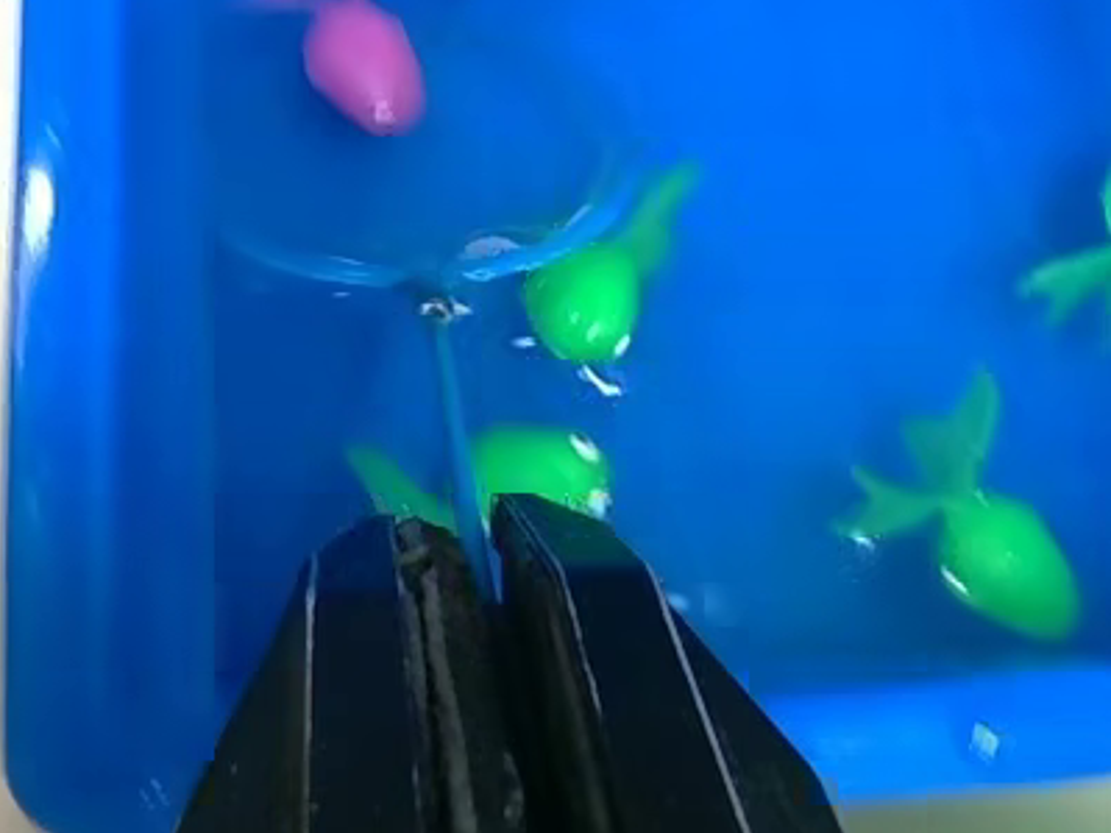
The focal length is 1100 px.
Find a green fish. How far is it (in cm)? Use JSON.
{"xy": [580, 302], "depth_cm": 16.2}
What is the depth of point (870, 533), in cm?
16.4
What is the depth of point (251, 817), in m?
0.063
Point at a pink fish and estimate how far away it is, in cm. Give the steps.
Location: (357, 57)
Opposite edges: (311, 82), (384, 9)
Size in the image = √((384 − 311)² + (82 − 9)²) = 103 px
True size ≈ 1.7 cm
Depth = focal length × true size / size in the image = 1100 × 1.7 / 103 = 18.2 cm
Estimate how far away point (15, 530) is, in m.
0.092
